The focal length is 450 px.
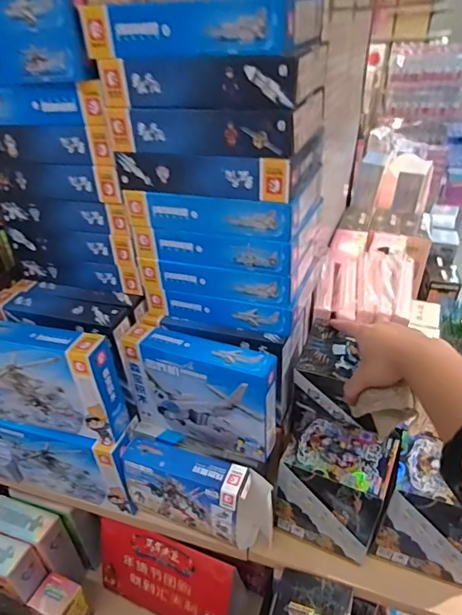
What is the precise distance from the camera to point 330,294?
2.428ft

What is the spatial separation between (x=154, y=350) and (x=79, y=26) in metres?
0.354

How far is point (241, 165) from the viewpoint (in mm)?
487

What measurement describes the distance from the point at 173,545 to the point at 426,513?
470 millimetres

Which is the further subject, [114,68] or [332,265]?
[332,265]

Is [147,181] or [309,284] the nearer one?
[147,181]

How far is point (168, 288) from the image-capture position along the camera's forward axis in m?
0.603

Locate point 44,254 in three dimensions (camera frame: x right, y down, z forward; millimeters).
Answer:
(-269, -72, 651)

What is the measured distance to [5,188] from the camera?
24.03 inches

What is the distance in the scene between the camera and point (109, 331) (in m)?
0.577

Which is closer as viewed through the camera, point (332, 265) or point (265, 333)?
point (265, 333)

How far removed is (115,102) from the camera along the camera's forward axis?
50.9 centimetres

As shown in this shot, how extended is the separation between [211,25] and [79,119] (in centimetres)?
18.5

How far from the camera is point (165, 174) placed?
525 mm

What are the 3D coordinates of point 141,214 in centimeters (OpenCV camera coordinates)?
(-11.0, -11.0, 56.4)

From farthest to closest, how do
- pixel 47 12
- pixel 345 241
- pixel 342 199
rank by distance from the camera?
pixel 342 199
pixel 345 241
pixel 47 12

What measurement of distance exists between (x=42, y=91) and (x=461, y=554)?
744mm

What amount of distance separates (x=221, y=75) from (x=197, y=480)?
1.518 feet

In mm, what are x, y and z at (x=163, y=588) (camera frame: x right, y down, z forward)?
(-131, 541, 793)

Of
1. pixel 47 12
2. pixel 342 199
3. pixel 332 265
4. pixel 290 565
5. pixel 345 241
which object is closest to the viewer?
pixel 47 12

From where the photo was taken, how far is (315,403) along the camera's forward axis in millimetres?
606

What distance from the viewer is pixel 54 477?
66.5 cm

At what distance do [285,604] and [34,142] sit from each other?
2.182 ft
